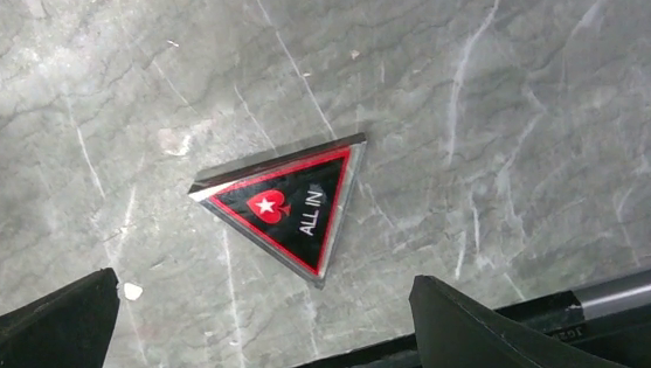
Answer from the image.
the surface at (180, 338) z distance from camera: 24.0 centimeters
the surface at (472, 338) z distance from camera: 10.1 centimeters
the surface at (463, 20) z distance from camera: 17.4 centimeters
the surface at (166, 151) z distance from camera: 19.5 centimeters
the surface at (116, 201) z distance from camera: 20.5 centimeters
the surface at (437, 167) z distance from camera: 19.9 centimeters
